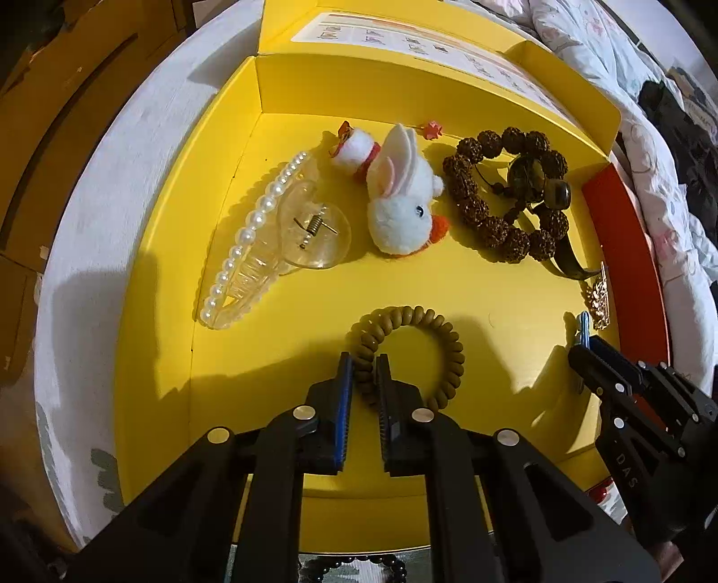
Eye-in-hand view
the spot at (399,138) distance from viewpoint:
99 mm.
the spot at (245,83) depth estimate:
129 mm.
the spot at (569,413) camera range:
135 mm.
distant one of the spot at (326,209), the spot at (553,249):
The spot at (553,249).
